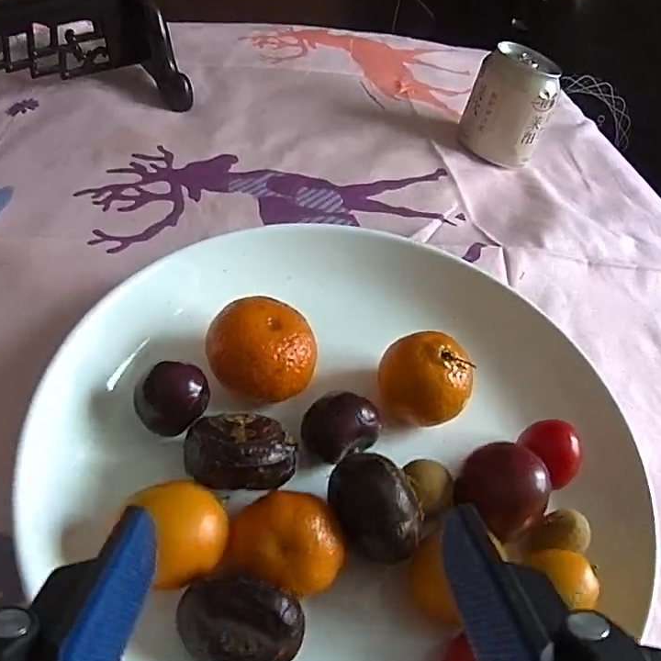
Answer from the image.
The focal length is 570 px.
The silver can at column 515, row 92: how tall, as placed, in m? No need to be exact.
around 0.08 metres

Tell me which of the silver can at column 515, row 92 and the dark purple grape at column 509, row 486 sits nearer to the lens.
the dark purple grape

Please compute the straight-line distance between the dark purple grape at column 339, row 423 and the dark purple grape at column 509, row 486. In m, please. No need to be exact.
around 0.07 metres

